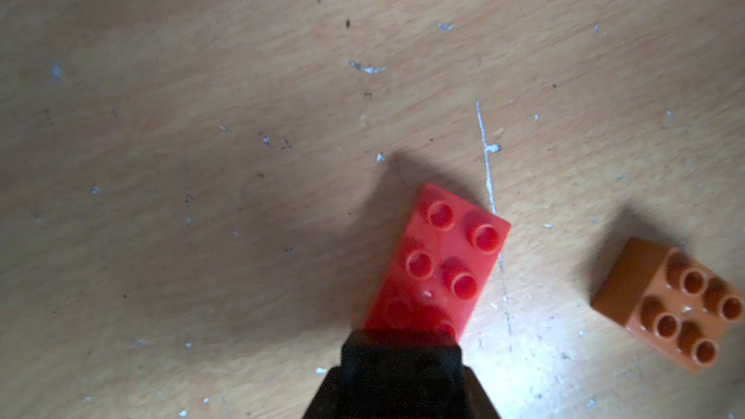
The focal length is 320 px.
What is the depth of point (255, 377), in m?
0.122
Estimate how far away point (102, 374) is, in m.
0.120
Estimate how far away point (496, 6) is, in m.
0.119
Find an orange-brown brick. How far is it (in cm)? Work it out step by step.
Position in the image: (662, 295)
Edges: (645, 341), (697, 262)
Size in pixels = sqrt((697 - 645)**2 + (341 - 262)**2) = 95 px
Actual size ~ 3.0 cm
Distance from the camera = focal length * actual size / size in pixels = 320 * 3.0 / 95 = 10.1 cm
